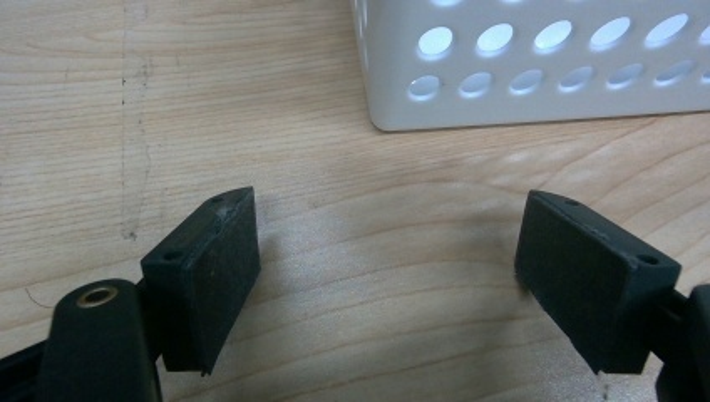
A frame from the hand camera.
[request] Measure how much further back the spot at <347, 46> is relative to the spot at <488, 344>. Give it in inches. Just the number.
[reply] 1.8
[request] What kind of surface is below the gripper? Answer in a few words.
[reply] A light wood-grain tabletop
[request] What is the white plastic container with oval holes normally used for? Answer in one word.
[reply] Storage
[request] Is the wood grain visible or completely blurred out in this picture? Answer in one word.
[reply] Visible
[request] Is the white basket seen at <536, 76> out past 8 inches from the camera? (yes/no)
[reply] No.
